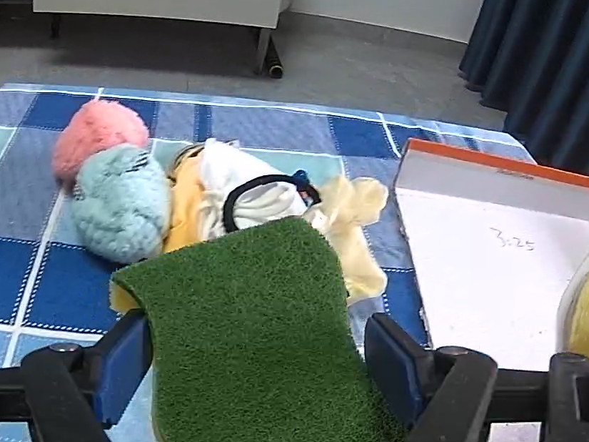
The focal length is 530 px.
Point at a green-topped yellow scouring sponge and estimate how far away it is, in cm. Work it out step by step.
Position in the image: (263, 382)
Opposite edges: (152, 406), (354, 343)
Size in pixels = √((354 - 152)² + (406 - 343)²) = 212 px
Real size ≈ 5.8 cm
Depth = focal length · real size / size in pixels = 530 · 5.8 / 212 = 14.5 cm
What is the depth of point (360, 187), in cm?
33.0
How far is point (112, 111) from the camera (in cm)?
35.5
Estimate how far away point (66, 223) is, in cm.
35.6
